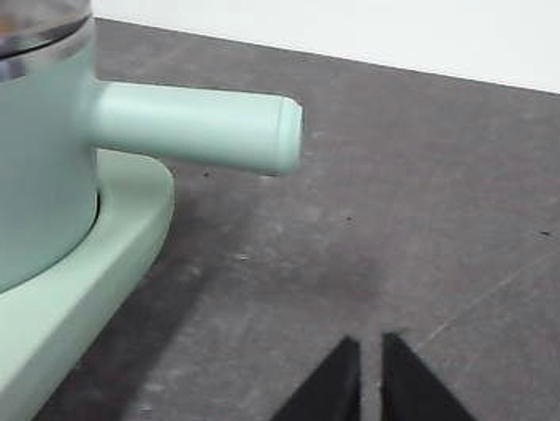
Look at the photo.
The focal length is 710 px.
Guess how far the surface at (556,164) is from the lens.
53.8 cm
Which is more close to camera, the surface at (310,19) or the surface at (429,199)?
The surface at (429,199)
Calculate the distance from the surface at (253,18) to the surface at (110,218).
45.2 cm
What's the length of the vector from the surface at (429,199) to the surface at (108,297)?
24.8 cm
Length of the straight line joining the surface at (527,159) and the surface at (556,164)?
2.2 cm
Compared with the surface at (253,18), is the surface at (108,297) closer to the camera? True or false?
True
Range to the surface at (110,218)?
32.4 cm
distance camera the surface at (527,159)
54.4 cm
